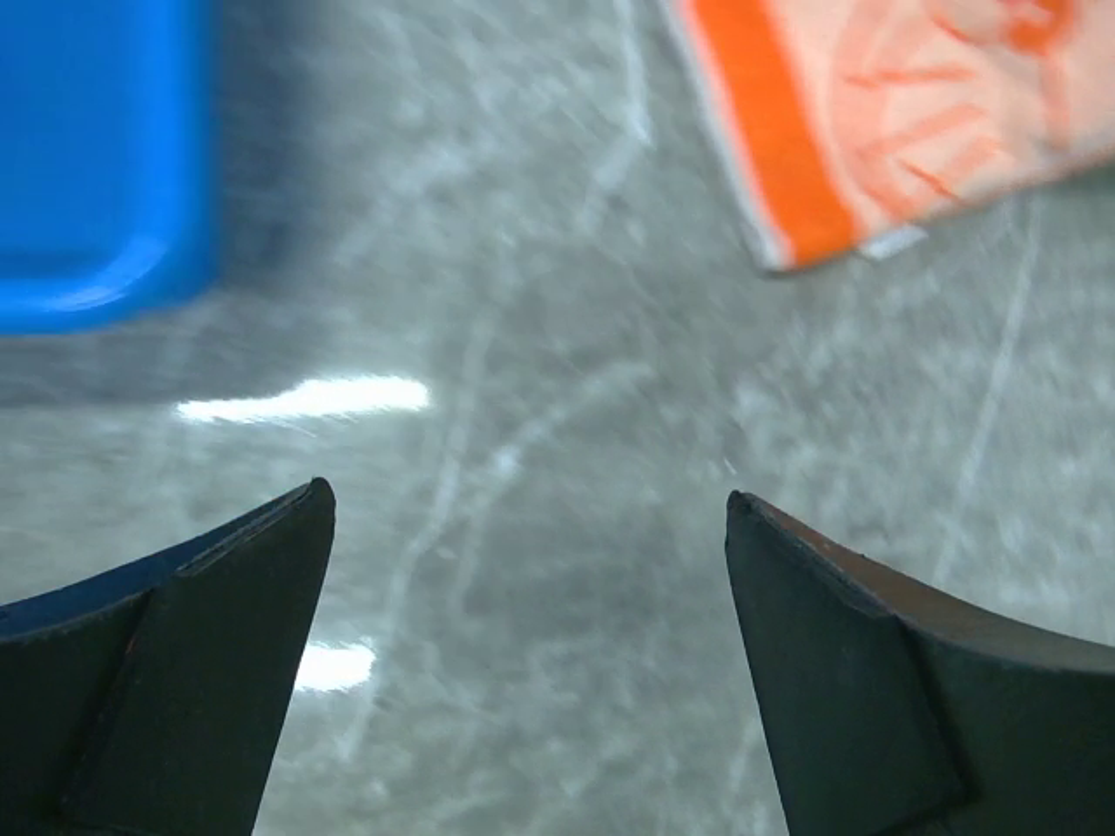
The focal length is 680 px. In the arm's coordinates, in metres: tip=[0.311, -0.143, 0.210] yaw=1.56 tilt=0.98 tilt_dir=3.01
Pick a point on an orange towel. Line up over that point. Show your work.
Orange towel: at (868, 117)
Where the gripper would land: (474, 488)
Error right in the image ≈ 0.207 m
Error up in the image ≈ 0.203 m
Image right, in the arm's axes = (cos(yaw), sin(yaw)) = (cos(1.56), sin(1.56)) = (0.011, 1.000)
Image up, in the arm's axes = (-sin(yaw), cos(yaw)) = (-1.000, 0.011)
Move = error right × image right + error up × image up = 0.207 × (0.011, 1.000) + 0.203 × (-1.000, 0.011) = (-0.201, 0.209) m
Goal = tip + move = (0.311, -0.143) + (-0.201, 0.209) = (0.110, 0.066) m
Length of the move = √((-0.201)² + 0.209²) = 0.290 m
Already lined up (within 0.02 m)? 0.290 ≥ 0.02, so no
